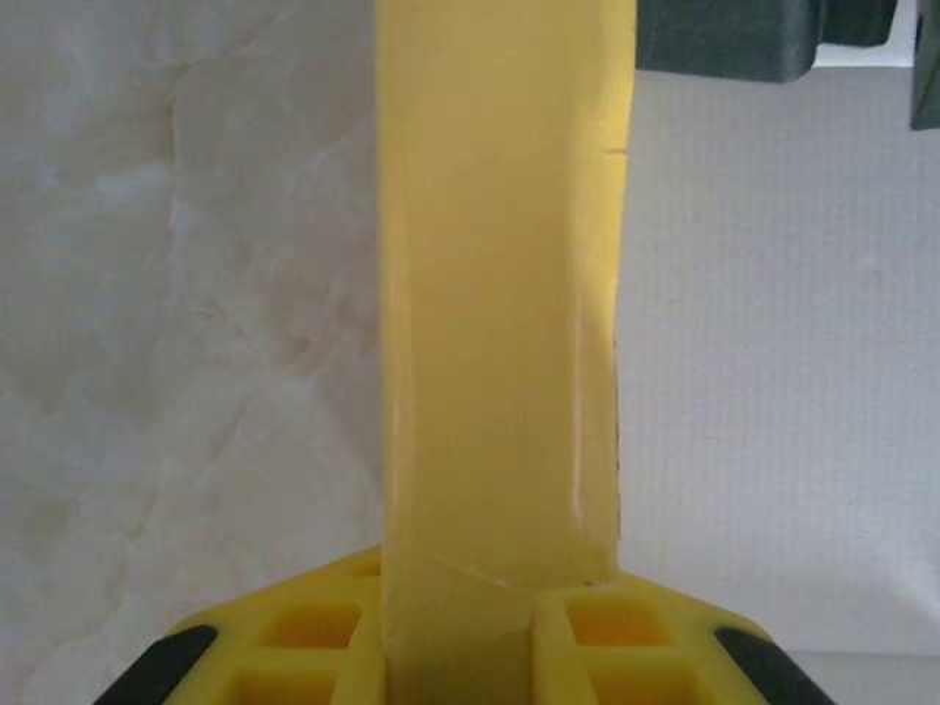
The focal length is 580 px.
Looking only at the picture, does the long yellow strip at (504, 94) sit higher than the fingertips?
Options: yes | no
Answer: yes
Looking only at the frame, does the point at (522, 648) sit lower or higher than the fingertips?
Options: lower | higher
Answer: lower
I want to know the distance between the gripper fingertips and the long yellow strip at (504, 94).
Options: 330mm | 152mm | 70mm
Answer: 70mm
